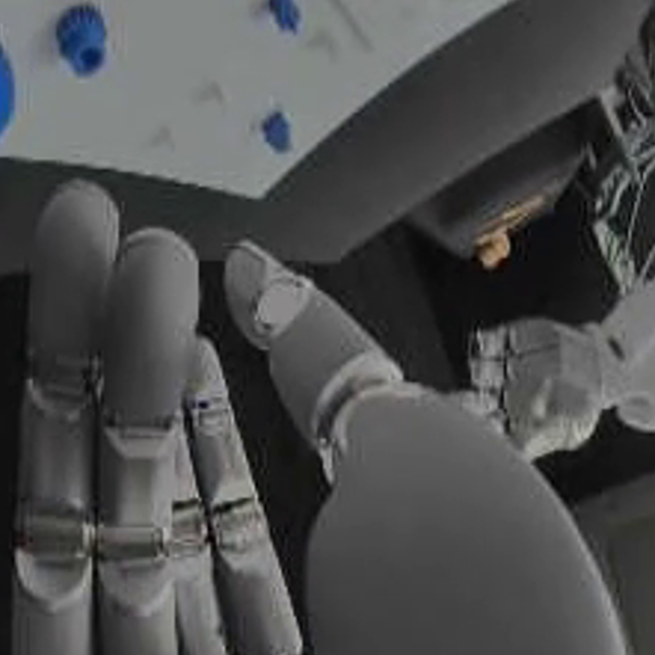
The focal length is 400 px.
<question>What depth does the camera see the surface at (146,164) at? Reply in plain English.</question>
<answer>Looks like 0.266m.</answer>
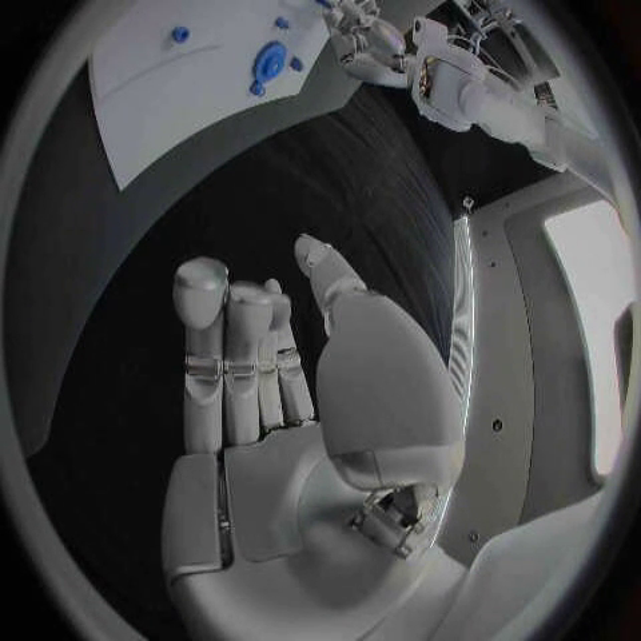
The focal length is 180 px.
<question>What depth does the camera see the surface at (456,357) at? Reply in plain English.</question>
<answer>Looks like 1.208m.</answer>
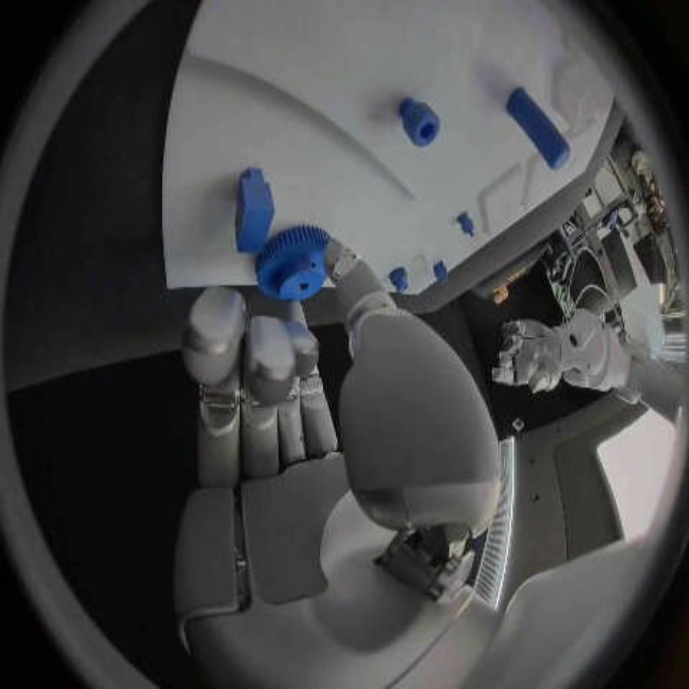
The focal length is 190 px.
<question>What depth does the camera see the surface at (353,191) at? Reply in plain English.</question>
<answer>Looks like 0.105m.</answer>
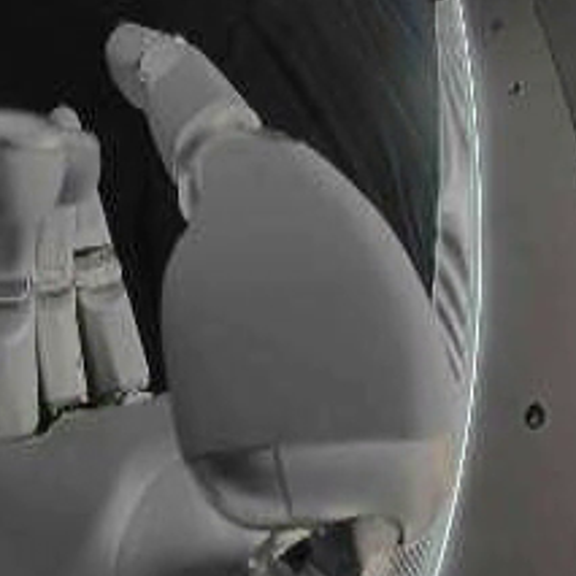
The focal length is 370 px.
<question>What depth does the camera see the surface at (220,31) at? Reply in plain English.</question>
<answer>Looks like 0.789m.</answer>
